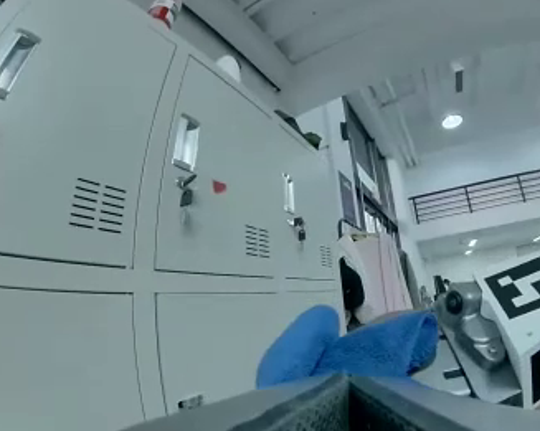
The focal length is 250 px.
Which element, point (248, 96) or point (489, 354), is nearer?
point (489, 354)

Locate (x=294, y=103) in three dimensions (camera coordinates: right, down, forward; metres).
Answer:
(0.143, -0.781, 1.707)

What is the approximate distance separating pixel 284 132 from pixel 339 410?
709 millimetres

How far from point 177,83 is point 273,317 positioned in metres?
0.482

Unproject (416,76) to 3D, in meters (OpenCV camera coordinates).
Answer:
(2.372, -2.556, 3.658)

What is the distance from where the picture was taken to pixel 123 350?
275 millimetres

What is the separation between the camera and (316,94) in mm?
1628

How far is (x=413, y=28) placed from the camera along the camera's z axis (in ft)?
3.831

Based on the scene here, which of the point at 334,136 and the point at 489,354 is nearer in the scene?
the point at 489,354

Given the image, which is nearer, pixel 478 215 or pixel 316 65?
pixel 316 65

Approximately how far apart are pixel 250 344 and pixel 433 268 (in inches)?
233.78

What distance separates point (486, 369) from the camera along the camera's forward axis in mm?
89

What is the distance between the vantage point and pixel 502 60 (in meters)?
2.777

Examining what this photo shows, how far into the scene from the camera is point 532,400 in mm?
62

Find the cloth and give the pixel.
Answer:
[345, 347]

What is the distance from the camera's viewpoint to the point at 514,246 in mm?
4009

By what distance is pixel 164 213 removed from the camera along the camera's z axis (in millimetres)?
381

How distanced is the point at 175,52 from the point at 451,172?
20.252ft
